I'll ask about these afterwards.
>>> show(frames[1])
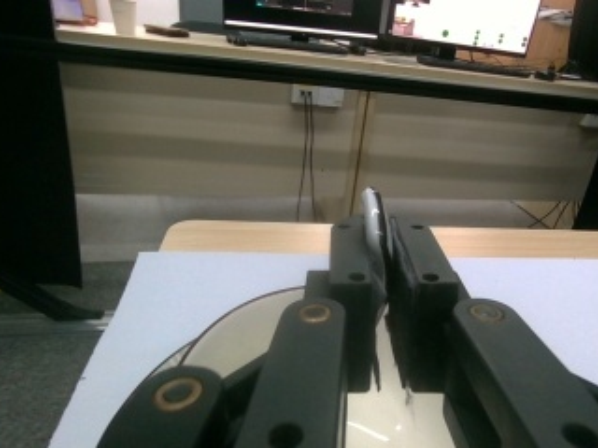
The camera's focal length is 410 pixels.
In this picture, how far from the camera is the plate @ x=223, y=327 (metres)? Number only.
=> 0.16
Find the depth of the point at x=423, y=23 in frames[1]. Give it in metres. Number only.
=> 1.45
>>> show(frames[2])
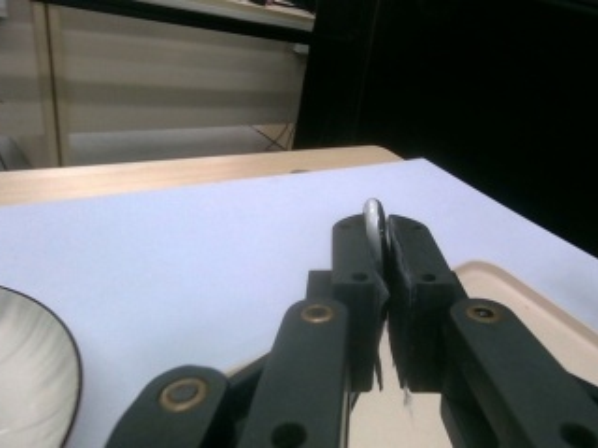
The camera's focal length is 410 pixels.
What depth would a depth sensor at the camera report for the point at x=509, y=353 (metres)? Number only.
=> 0.06
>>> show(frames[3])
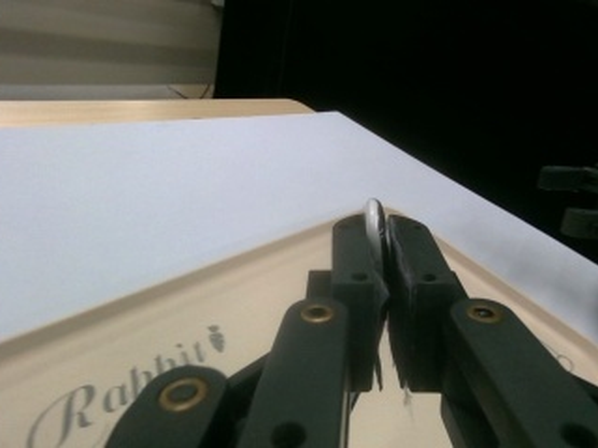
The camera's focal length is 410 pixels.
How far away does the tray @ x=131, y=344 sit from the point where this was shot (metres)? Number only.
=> 0.23
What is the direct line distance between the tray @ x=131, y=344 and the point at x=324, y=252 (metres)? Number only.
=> 0.17
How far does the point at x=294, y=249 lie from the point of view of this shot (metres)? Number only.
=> 0.34
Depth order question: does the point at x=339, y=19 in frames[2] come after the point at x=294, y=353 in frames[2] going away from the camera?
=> yes
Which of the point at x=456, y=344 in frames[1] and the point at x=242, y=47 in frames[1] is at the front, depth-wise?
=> point at x=456, y=344 in frames[1]
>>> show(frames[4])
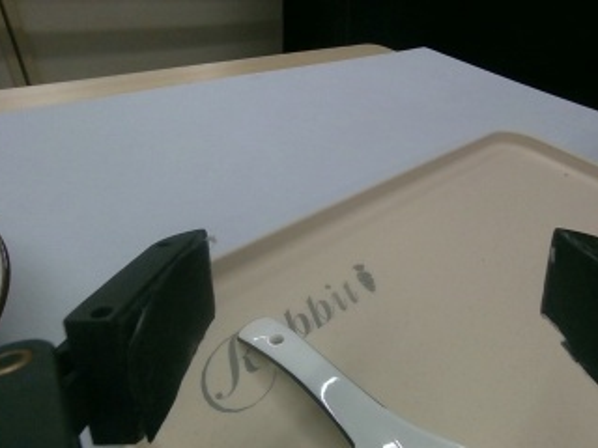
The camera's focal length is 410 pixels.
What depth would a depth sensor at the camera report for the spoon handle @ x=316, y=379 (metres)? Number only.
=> 0.16
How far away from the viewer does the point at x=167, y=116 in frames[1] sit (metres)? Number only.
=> 1.26
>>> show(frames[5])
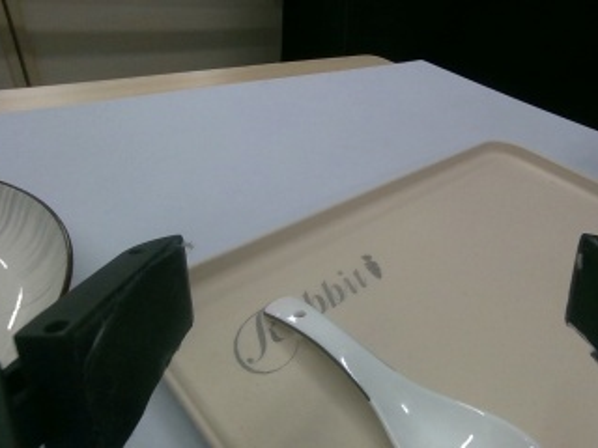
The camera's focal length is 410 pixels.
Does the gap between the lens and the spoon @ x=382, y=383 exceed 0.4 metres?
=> no
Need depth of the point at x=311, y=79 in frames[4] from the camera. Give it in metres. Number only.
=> 0.45
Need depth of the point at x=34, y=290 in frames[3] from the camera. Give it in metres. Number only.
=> 0.25
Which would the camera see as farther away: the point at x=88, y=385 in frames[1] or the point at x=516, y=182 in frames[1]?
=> point at x=516, y=182 in frames[1]
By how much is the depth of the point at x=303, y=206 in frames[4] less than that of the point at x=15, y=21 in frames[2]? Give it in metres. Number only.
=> 0.87
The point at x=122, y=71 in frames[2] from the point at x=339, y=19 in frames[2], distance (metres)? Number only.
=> 0.72
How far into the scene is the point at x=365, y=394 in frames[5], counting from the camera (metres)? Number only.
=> 0.17
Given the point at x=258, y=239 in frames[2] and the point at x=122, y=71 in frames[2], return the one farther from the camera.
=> point at x=122, y=71 in frames[2]
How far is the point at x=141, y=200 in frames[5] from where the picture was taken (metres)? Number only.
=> 0.26
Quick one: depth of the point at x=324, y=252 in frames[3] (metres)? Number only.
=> 0.35
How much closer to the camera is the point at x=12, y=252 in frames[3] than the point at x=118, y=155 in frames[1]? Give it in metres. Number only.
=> 1.04
